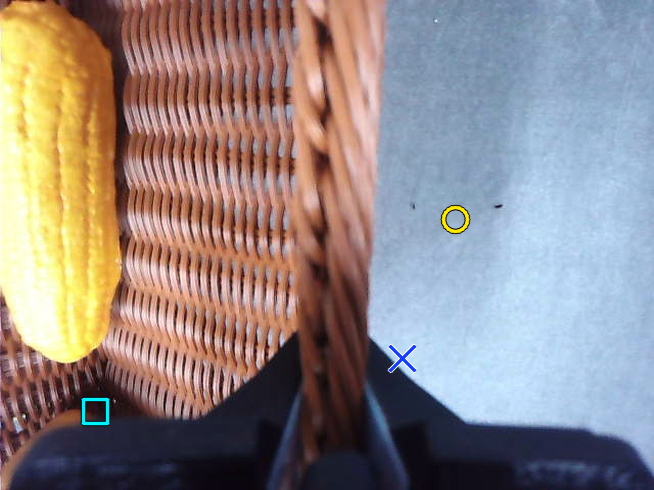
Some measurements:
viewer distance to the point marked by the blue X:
32.4 centimeters
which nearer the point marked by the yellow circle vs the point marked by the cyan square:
the point marked by the cyan square
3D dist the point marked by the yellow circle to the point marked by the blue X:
10.4 centimeters
